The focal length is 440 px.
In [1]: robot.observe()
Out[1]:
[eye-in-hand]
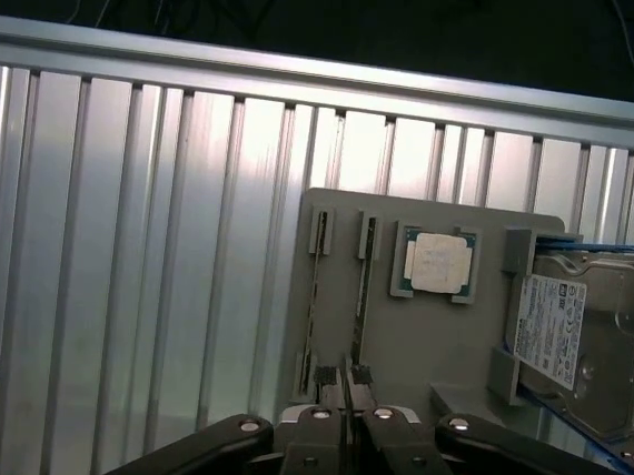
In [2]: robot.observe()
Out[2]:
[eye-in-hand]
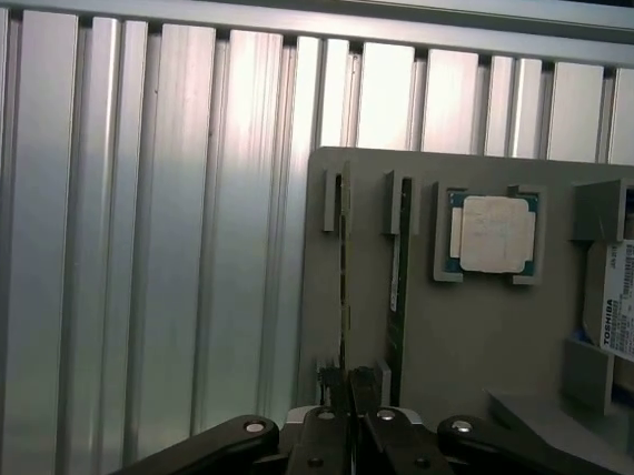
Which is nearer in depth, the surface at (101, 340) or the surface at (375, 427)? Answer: That would be the surface at (375, 427).
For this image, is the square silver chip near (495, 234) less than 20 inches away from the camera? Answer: Yes.
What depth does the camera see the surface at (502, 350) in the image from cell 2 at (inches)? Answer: Approximately 10.3 inches.
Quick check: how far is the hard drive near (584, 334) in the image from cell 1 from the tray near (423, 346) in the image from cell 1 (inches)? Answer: Approximately 4.8 inches.
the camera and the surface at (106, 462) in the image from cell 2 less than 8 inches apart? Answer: No.
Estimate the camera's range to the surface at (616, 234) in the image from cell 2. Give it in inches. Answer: Approximately 8.9 inches.
